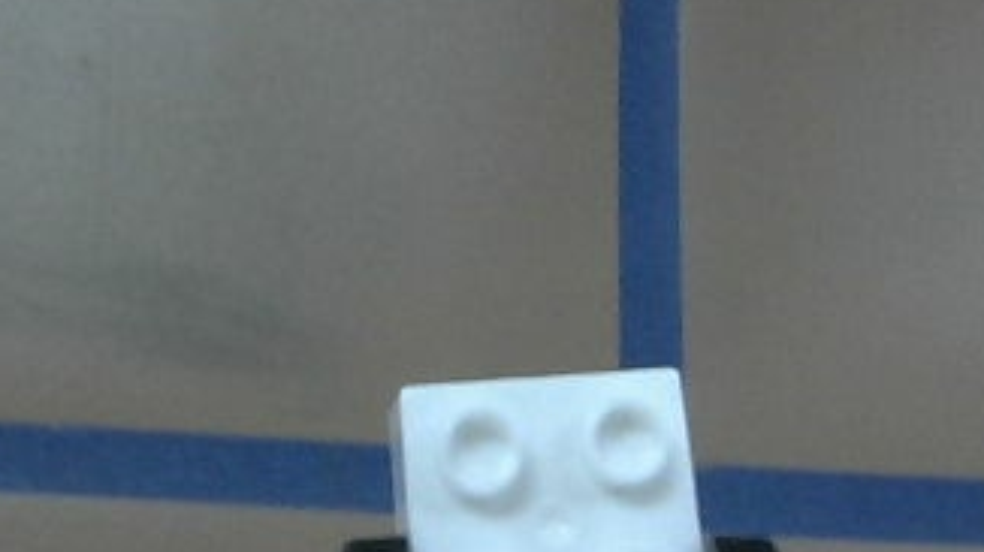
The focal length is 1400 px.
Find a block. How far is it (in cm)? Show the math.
Position in the image: (547, 493)
Edges: (407, 542), (695, 515)
Size in pixels = √((695 − 407)² + (542 − 515)²) = 289 px
True size ≈ 3.1 cm
Depth = focal length × true size ÷ size in pixels = 1400 × 3.1 ÷ 289 = 15.0 cm
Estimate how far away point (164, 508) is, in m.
0.207
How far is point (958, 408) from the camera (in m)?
0.219
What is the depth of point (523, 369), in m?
0.217
